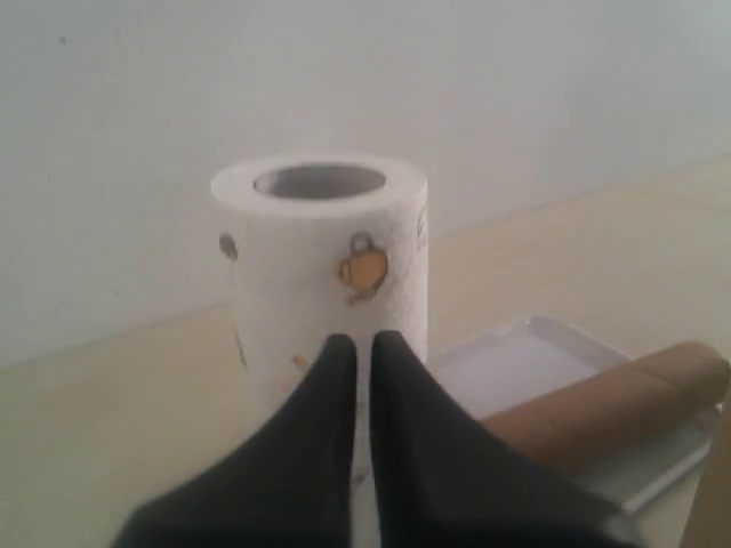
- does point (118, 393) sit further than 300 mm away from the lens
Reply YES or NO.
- YES.
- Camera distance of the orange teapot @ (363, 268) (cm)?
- 18.7 cm.
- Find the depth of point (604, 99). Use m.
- 0.828 m.
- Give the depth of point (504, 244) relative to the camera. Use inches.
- 28.4 in.
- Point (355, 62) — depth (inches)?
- 23.1 in.
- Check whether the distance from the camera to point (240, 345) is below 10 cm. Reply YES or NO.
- NO.
